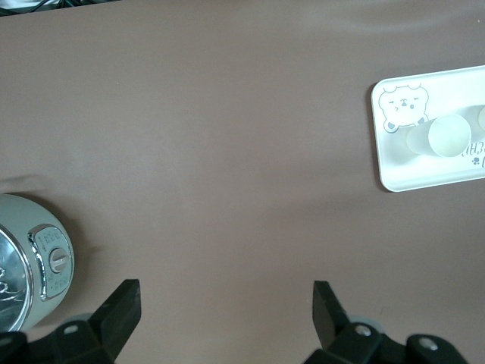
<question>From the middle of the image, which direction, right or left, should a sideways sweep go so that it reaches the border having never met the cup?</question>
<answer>Left</answer>
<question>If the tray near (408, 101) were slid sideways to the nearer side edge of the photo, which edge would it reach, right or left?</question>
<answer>Right</answer>
